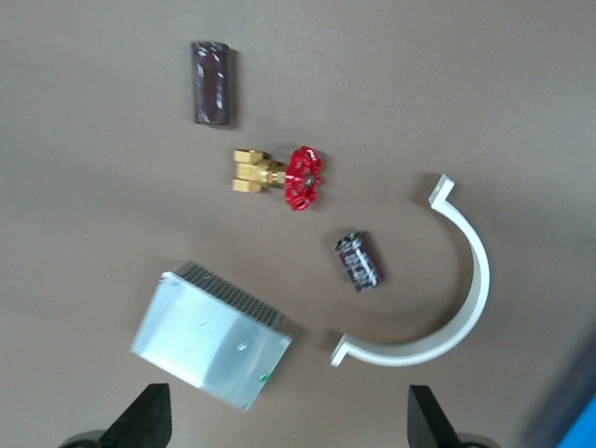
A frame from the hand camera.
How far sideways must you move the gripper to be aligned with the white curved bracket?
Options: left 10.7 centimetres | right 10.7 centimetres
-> right 10.7 centimetres
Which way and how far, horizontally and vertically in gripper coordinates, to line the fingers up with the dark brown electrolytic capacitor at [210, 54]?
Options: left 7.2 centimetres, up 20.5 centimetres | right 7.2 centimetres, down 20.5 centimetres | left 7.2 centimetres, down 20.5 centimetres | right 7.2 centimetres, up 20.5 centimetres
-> left 7.2 centimetres, up 20.5 centimetres
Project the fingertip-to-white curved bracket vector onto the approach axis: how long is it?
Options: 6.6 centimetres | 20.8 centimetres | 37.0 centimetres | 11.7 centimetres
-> 20.8 centimetres
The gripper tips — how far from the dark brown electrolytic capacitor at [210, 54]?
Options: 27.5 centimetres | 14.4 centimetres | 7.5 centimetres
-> 27.5 centimetres
